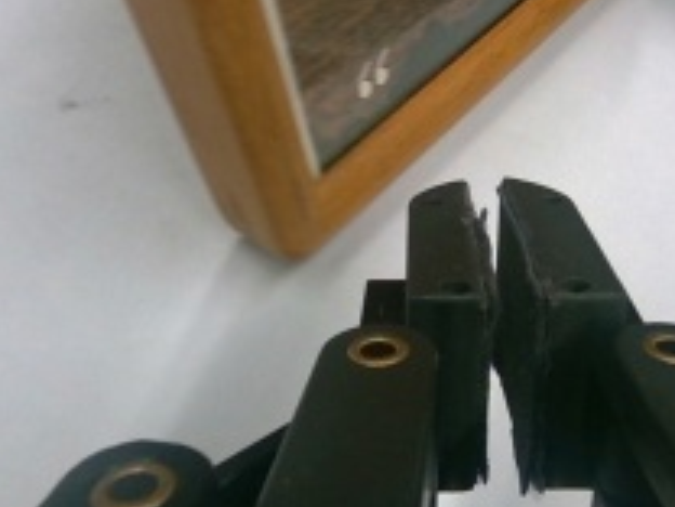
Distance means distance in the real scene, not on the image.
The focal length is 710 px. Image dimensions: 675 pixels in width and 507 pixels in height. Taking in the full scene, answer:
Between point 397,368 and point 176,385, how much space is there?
83 millimetres

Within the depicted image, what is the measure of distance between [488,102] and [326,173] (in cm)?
6.9

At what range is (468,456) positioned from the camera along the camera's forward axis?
84 mm

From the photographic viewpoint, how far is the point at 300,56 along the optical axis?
0.126 m

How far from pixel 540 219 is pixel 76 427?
9.7 cm

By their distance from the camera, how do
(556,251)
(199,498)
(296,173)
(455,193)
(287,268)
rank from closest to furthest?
(199,498)
(556,251)
(455,193)
(296,173)
(287,268)

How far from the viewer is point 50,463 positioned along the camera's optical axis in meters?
0.137

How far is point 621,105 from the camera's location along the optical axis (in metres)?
0.200

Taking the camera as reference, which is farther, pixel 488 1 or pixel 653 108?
pixel 653 108

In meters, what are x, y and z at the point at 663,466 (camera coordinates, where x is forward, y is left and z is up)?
(0.060, -0.030, -0.019)

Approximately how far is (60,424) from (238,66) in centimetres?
7.7

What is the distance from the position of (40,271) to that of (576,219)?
110 mm

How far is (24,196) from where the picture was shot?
16.1 centimetres

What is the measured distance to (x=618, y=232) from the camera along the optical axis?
0.179m

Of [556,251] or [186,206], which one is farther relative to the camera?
[186,206]

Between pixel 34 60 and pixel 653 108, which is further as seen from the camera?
pixel 653 108

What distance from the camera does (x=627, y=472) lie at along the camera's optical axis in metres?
0.073

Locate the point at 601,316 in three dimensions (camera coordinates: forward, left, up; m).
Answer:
(0.079, -0.031, -0.007)

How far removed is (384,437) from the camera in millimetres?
64

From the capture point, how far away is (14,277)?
0.153 meters

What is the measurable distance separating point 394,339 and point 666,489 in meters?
0.032

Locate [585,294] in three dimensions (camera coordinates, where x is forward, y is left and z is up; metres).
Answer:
(0.079, -0.029, -0.005)

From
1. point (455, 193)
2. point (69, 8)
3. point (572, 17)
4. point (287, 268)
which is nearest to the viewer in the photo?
point (455, 193)
